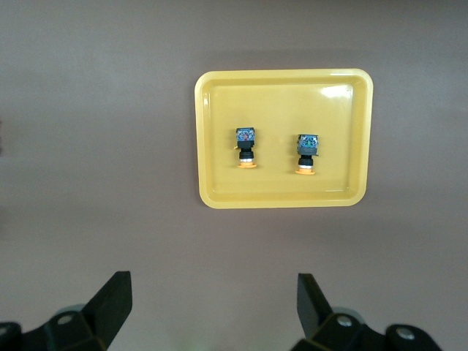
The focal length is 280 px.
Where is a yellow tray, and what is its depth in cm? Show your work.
Location: (285, 104)
Edges: (196, 140), (369, 137)
Span in pixels = √((369 - 196)² + (140 - 137)²) = 173 px
Physical span ≈ 33.7 cm
Distance = focal length × physical span / span in pixels = 280 × 33.7 / 173 = 54.5 cm
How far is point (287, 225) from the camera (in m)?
0.60
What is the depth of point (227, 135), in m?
0.57
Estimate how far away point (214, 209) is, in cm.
59.9
